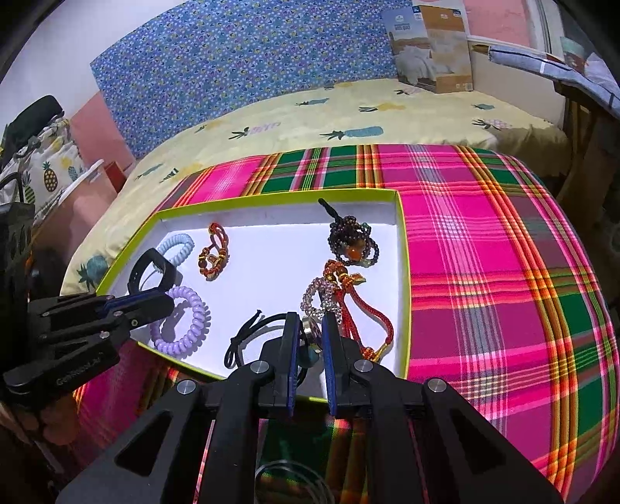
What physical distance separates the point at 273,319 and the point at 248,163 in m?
0.28

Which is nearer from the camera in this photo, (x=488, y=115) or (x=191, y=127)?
(x=488, y=115)

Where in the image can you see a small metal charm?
[310,330]

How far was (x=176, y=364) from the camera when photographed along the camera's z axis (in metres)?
0.14

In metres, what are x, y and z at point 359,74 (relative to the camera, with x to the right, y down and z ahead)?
(0.300, -1.101, 1.071)

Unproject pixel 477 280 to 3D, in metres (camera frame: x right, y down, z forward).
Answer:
(0.119, 0.014, 0.138)

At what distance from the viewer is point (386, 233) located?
18.4 centimetres

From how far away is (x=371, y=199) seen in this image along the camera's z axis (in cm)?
18.0

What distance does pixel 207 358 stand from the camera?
14.3 centimetres

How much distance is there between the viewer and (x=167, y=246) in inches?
9.52

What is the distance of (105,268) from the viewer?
46.1cm

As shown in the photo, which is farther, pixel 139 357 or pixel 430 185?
pixel 430 185

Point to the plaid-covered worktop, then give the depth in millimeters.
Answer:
(503, 271), 134 millimeters

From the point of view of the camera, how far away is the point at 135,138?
1.02 m

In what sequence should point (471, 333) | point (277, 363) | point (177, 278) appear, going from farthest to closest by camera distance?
1. point (177, 278)
2. point (471, 333)
3. point (277, 363)

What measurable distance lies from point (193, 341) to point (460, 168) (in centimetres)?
32.0

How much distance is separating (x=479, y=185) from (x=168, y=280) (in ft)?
1.06

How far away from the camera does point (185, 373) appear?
0.14 m

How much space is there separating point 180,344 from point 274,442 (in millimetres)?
92
